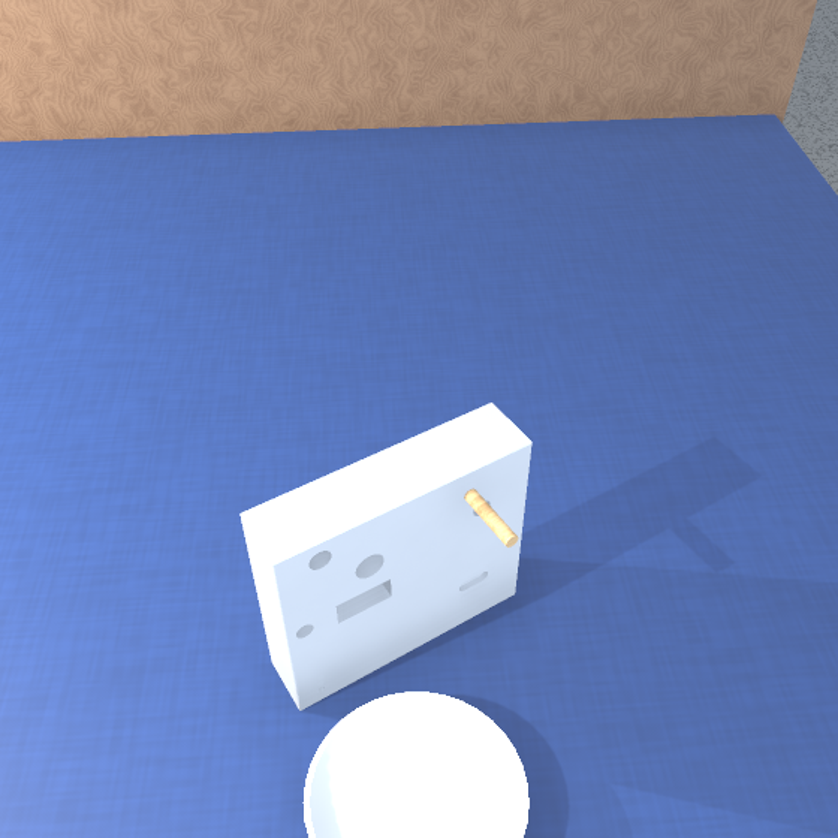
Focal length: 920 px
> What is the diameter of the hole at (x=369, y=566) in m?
0.016 m
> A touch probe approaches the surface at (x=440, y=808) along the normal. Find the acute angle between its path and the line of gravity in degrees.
0°
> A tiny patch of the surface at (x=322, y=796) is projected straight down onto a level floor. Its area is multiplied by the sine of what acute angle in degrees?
44°
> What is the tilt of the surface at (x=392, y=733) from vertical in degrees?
56°
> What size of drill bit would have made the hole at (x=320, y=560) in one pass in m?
0.012 m
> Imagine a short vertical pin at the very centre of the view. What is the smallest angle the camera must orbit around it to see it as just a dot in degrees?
46°
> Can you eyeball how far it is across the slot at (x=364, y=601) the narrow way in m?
0.015 m
